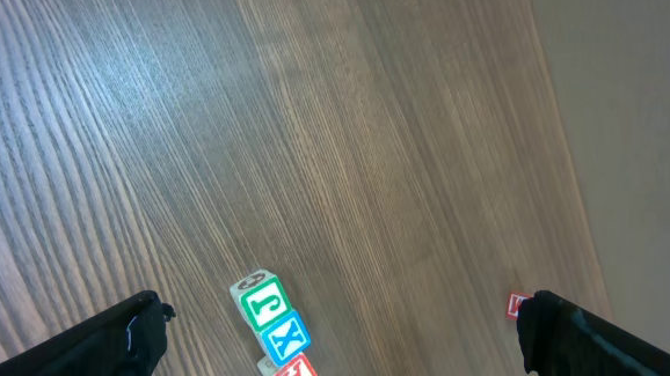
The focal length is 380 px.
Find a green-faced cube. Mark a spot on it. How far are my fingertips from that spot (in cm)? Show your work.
Where the fingertips would meet: pixel (344, 311), depth ≈ 9.5 cm
Green-faced cube: pixel (259, 294), depth ≈ 25.8 cm
Forward = object depth - fingertip depth = 25.8 - 9.5 = 16.3 cm
Right of the fingertips ≈ -6.0 cm
Down from the fingertips ≈ 4.6 cm
Total distance = √(forward² + right² + down²) = √(16.3² + (-6.0)² + 4.6²) = 18.0 cm
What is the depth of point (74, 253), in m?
0.231
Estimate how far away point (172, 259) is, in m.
0.259
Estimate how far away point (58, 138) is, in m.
0.230
